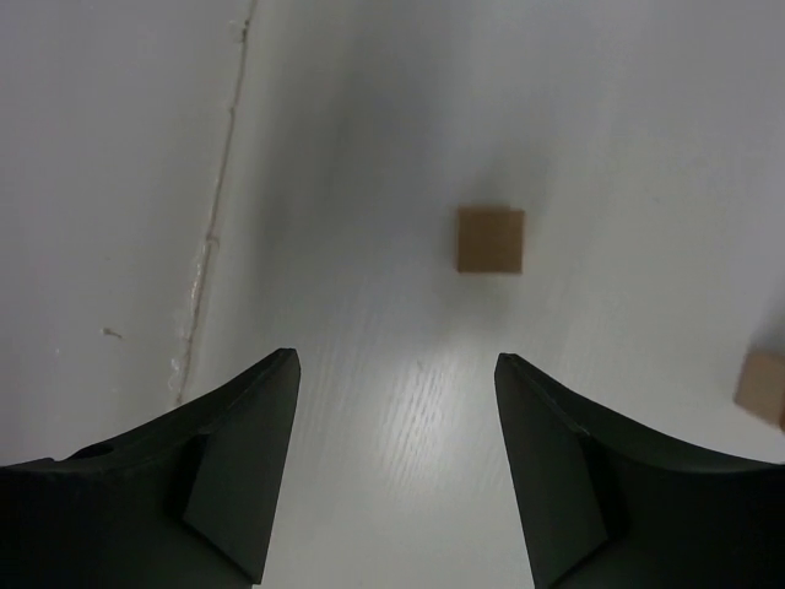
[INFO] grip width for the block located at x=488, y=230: 3 centimeters
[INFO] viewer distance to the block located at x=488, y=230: 22 centimeters
